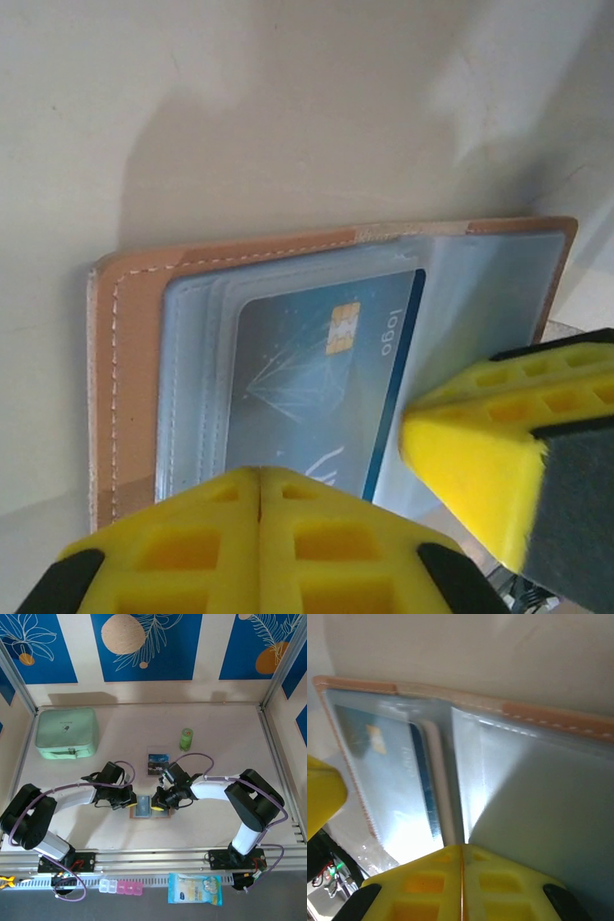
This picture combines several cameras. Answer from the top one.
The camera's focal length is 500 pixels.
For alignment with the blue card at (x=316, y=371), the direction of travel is right.
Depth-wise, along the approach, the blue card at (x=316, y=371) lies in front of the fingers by 2.1 centimetres.
